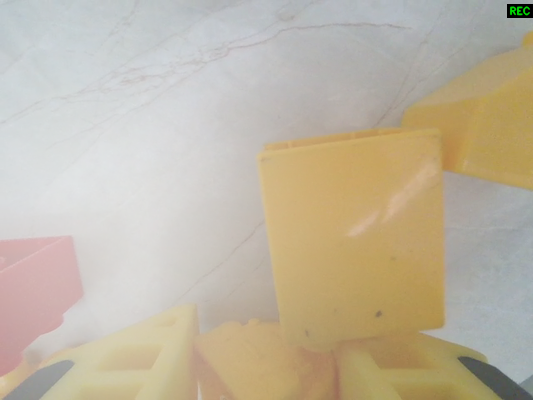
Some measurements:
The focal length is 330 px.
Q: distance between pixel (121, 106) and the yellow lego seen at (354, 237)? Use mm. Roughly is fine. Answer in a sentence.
They're about 67mm apart.
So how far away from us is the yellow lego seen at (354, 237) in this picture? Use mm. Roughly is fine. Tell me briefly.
About 60mm.
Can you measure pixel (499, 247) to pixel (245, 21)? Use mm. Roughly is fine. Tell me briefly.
Estimated: 92mm.
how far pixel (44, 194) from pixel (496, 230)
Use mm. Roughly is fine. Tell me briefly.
Around 127mm.
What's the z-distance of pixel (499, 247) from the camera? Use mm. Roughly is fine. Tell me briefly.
Looks like 91mm.
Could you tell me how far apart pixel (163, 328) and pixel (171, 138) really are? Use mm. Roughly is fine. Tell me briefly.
Straight line: 47mm.
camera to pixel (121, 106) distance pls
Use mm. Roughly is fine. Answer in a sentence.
It's roughly 84mm from the lens.
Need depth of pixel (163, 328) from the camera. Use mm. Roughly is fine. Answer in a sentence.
I'd say 76mm.
